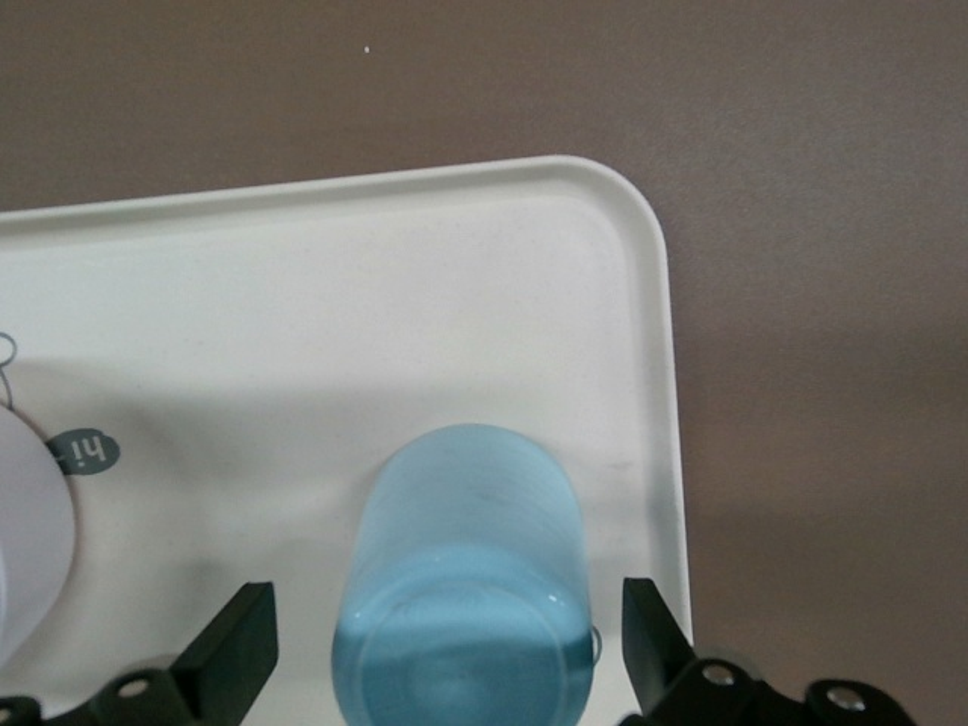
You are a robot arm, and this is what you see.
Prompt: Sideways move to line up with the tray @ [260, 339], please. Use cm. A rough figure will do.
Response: 7 cm left

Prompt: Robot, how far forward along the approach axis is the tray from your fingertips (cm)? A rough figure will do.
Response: ~4 cm

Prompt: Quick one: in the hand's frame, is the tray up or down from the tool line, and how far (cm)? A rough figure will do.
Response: 7 cm up

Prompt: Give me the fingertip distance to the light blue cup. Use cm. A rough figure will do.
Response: ~5 cm

